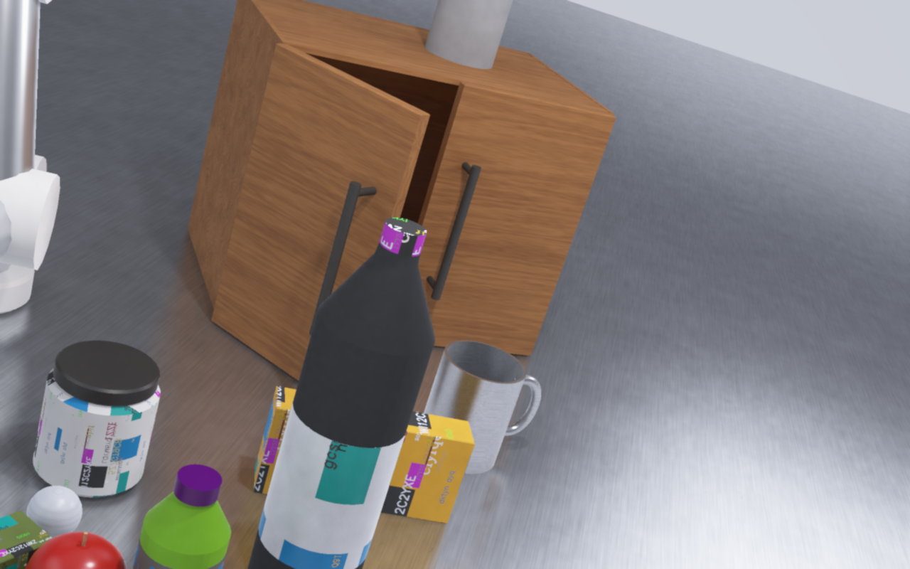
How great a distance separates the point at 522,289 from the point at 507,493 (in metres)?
0.330

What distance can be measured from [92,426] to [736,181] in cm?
209.4

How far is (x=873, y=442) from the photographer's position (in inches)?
58.52

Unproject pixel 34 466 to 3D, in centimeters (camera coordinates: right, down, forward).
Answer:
(-34.4, 14.9, 91.4)

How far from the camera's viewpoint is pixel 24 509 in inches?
34.39

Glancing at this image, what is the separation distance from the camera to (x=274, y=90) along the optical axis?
1141mm

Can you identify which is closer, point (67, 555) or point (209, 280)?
point (67, 555)

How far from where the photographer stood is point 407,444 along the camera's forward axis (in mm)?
983

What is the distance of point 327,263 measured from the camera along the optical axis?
1132mm

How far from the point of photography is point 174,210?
4.958ft

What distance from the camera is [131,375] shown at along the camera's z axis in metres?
0.900

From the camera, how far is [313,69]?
1.105m

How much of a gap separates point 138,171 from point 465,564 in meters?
0.880

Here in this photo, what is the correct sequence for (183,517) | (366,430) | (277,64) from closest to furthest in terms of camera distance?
(183,517) → (366,430) → (277,64)

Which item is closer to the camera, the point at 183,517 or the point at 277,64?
the point at 183,517

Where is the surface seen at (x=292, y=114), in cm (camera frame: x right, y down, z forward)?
(-16.4, -17.1, 113.0)

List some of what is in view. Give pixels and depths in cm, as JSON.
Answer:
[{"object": "ball", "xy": [55, 510], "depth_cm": 83.2}, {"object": "jar", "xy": [97, 418], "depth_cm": 87.4}]

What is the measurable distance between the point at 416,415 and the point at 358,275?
0.839 feet
